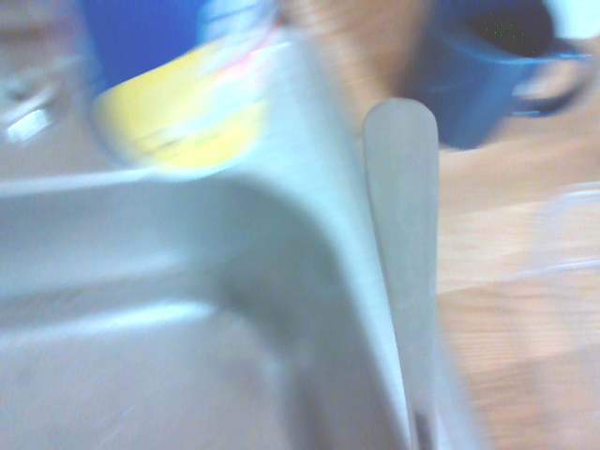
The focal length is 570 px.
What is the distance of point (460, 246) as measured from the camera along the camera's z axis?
0.35 metres

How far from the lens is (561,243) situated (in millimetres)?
366

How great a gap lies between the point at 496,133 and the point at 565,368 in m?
0.16

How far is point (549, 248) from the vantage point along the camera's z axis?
36.2cm

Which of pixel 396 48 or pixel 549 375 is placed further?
pixel 396 48

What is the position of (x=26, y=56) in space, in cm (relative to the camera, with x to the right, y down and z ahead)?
(-16.6, -9.9, 34.7)

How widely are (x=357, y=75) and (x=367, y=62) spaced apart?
0.01 meters

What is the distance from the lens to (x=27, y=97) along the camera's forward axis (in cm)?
33.5

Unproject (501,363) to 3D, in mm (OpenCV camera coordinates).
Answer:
(113, 81, 323)

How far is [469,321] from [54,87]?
280mm

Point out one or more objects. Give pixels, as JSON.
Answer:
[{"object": "spoon", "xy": [402, 235]}]

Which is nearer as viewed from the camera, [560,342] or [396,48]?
[560,342]

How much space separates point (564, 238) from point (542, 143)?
7.2cm

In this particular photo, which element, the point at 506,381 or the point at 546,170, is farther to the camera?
the point at 546,170

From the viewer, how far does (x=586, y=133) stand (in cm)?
41.2

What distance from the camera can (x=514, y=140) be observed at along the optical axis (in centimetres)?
39.7

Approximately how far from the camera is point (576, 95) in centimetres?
42.6

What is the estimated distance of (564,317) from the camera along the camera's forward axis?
343 millimetres
